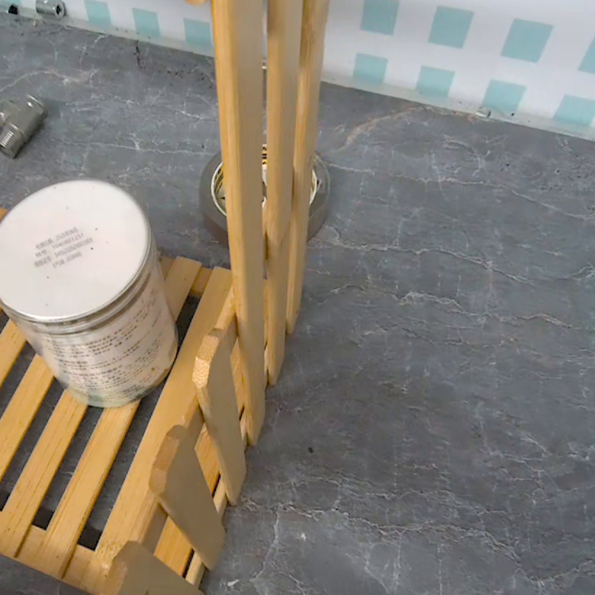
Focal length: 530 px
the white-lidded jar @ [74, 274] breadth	8 centimeters
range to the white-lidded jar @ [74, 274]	27 centimeters
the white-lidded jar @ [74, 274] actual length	12 centimeters
